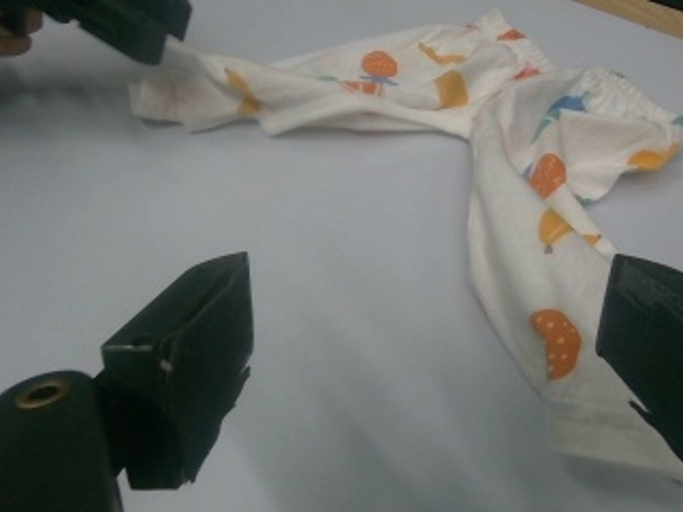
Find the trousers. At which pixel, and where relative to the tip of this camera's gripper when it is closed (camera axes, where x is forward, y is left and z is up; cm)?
(526, 150), offset (13.3, -8.2, 6.4)

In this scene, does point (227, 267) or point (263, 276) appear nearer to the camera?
point (227, 267)

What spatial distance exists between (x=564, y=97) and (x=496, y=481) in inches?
8.53

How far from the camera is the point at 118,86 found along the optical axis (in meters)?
0.341

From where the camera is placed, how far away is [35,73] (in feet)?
1.189

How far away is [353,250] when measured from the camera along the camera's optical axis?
0.226 m

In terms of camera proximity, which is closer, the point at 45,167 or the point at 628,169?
the point at 628,169

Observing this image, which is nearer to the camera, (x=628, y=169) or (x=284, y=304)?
(x=284, y=304)

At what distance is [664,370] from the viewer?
0.071 meters

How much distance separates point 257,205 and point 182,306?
183 mm

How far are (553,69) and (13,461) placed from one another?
347mm

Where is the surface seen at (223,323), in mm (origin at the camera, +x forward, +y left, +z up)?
(79, 19, -11)

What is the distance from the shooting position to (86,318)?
0.216 m

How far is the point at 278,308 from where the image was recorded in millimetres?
210

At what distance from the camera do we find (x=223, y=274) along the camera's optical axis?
8.4cm

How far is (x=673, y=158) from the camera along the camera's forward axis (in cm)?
24.7

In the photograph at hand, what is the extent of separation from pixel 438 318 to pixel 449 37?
9.92 inches

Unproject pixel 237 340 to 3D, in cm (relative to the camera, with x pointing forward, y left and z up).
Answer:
(8.4, 1.8, -1.5)
